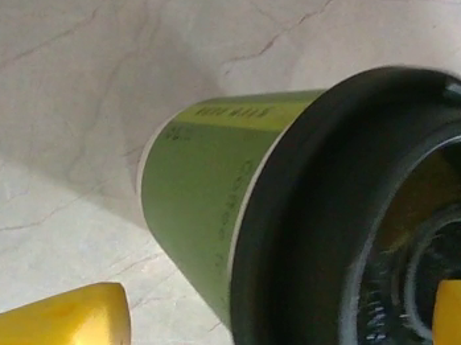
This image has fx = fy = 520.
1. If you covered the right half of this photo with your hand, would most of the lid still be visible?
No.
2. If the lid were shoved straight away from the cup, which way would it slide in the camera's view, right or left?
Right.
